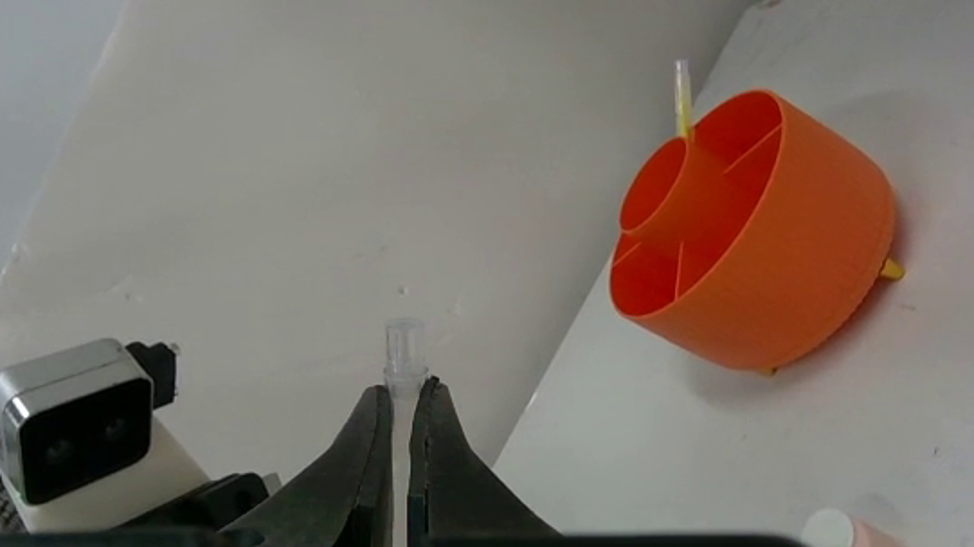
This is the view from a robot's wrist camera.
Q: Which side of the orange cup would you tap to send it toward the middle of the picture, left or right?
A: right
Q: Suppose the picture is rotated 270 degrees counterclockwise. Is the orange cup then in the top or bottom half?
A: bottom
